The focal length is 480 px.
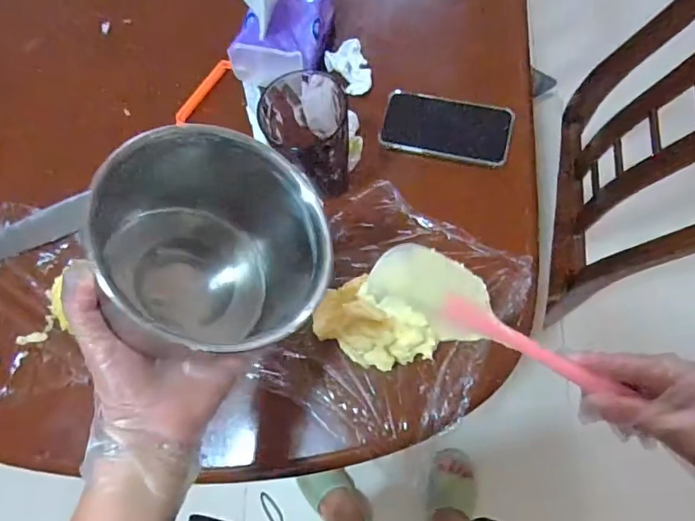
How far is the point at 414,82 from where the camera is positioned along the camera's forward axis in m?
0.60

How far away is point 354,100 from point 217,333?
36.9 centimetres

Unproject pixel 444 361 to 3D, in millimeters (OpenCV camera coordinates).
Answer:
(101, 106, 503)

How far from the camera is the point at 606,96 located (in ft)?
2.72

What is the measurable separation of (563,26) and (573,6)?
0.06 metres

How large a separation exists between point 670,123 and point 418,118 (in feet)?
1.15

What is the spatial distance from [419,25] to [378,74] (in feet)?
0.28

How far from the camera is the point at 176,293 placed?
1.142ft

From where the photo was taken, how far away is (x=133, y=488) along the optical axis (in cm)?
29.3

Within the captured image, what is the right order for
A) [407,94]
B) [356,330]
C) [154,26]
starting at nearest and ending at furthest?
[356,330] < [407,94] < [154,26]

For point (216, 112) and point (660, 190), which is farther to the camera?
point (660, 190)

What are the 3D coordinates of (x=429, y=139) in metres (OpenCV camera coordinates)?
(0.099, -0.147, 0.587)

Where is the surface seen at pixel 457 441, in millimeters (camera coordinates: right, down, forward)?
(251, 415, 1104)

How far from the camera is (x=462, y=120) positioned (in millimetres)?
584

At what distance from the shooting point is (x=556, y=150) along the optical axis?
878 mm

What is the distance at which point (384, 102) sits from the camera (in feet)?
1.97

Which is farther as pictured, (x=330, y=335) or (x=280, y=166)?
(x=330, y=335)

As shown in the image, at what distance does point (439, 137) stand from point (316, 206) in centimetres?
32.7

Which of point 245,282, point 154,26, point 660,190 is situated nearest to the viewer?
point 245,282

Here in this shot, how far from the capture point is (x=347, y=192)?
56.4 centimetres

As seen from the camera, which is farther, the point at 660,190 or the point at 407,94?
the point at 660,190

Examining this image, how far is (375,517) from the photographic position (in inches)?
43.09

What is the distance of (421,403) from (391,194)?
235 mm
